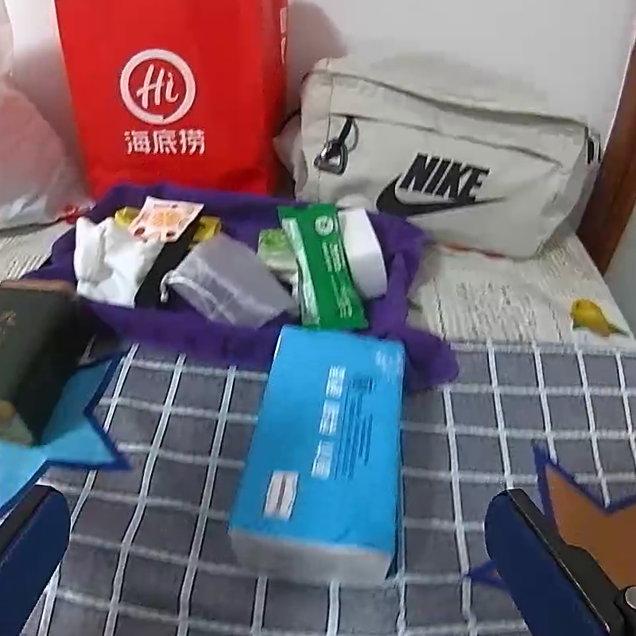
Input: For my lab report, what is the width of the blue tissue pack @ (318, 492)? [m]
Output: I'd estimate 0.085m.
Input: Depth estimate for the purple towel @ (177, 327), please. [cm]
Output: It's about 37.4cm away.
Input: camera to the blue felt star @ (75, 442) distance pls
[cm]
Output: That's 33.5cm.
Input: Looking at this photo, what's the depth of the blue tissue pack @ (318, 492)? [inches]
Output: Approximately 9.9in.
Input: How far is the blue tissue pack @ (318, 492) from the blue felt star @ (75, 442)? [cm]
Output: Around 19.1cm.
